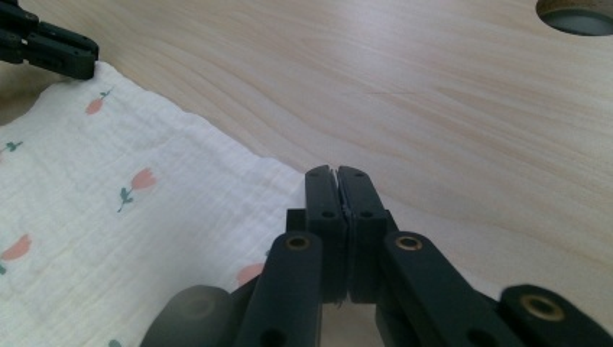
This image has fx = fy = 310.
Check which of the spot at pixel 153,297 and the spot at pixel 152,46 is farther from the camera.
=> the spot at pixel 152,46
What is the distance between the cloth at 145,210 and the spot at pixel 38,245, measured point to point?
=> 6.4 centimeters
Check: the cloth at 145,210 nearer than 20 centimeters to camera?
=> yes
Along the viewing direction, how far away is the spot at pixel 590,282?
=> 10.7 centimeters
